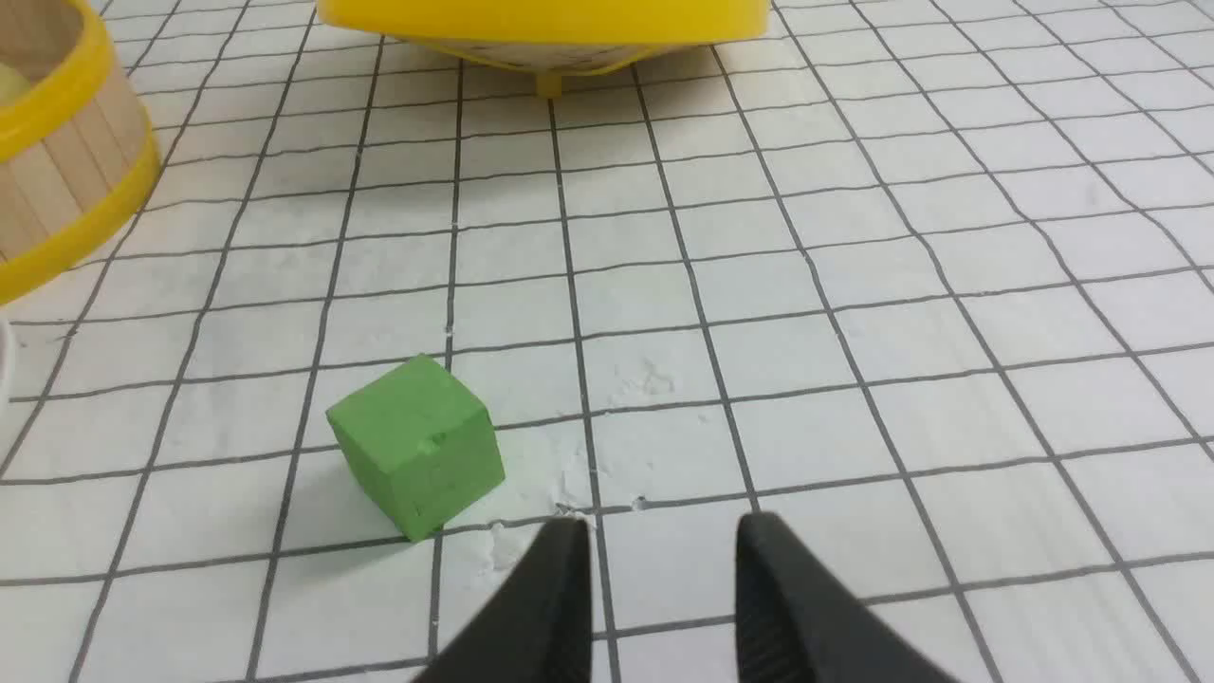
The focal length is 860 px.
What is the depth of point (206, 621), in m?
0.242
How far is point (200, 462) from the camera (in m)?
0.285
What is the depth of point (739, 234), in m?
0.362
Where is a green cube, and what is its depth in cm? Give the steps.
Pixel: (417, 444)
Edges: (379, 376), (463, 511)
Size in pixels = sqrt((463 - 379)^2 + (511 - 376)^2) = 159 px
Physical size ≈ 4.8 cm
Depth = focal length * physical size / size in pixels = 860 * 4.8 / 159 = 26.0 cm
